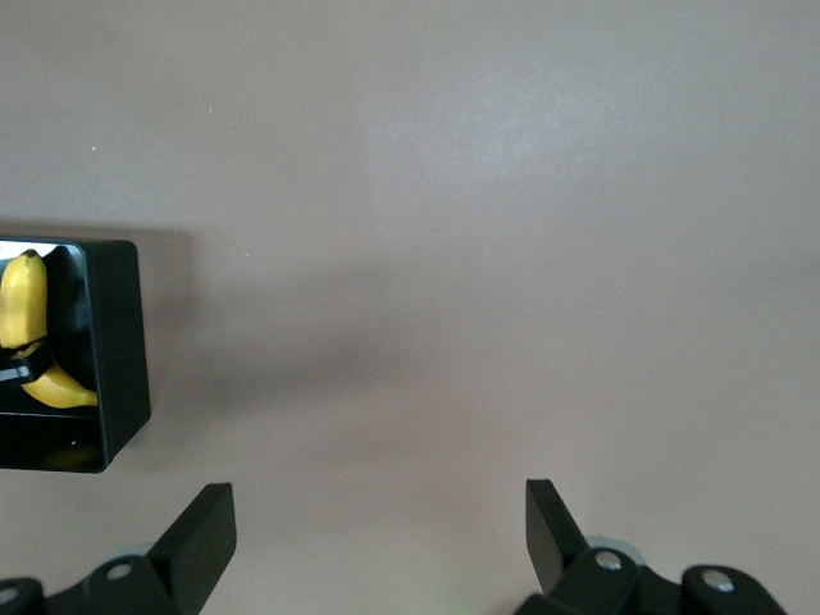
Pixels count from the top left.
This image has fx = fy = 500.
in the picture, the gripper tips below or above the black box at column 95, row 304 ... below
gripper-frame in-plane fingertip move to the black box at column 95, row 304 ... left by 29.4 cm; up by 2.8 cm
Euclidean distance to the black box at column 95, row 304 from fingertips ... 43.7 cm
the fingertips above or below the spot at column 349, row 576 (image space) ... above
